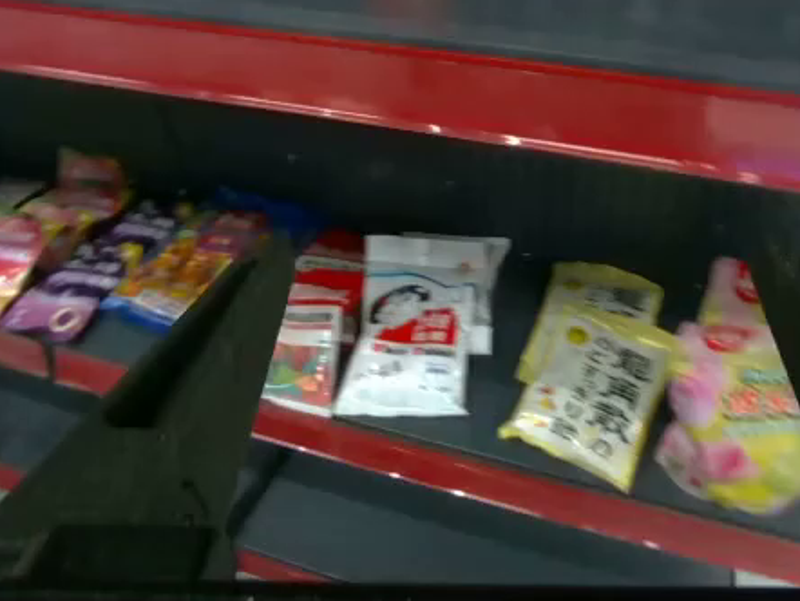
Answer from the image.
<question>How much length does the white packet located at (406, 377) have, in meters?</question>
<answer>About 0.207 m, I think.</answer>
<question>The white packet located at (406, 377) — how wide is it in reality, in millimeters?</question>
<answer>Around 112 mm across.</answer>
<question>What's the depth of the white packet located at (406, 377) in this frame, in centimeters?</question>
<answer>Approximately 61.8 cm.</answer>
